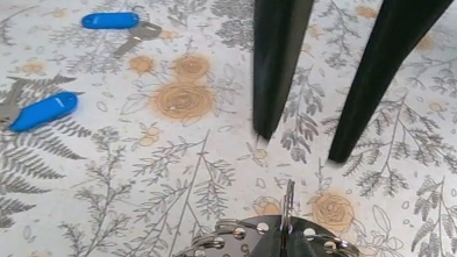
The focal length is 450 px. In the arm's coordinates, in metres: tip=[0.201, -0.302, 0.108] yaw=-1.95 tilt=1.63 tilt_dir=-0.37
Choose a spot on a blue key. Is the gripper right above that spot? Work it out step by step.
Blue key: at (56, 106)
Going straight down, the gripper lands at: (282, 239)
Gap right in the image ≈ -0.153 m
Gap up in the image ≈ 0.163 m
Image right, in the arm's axes = (cos(yaw), sin(yaw)) = (cos(-1.95), sin(-1.95)) = (-0.370, -0.929)
Image up, in the arm's axes = (-sin(yaw), cos(yaw)) = (0.929, -0.370)
Move = gap right × image right + gap up × image up = -0.153 × (-0.370, -0.929) + 0.163 × (0.929, -0.370) = (0.208, 0.082) m
Goal = tip + move = (0.201, -0.302) + (0.208, 0.082) = (0.409, -0.220) m
Length of the move = √(0.208² + 0.082²) = 0.224 m
Lined up (within 0.02 m)? 0.224 ≥ 0.02, so no
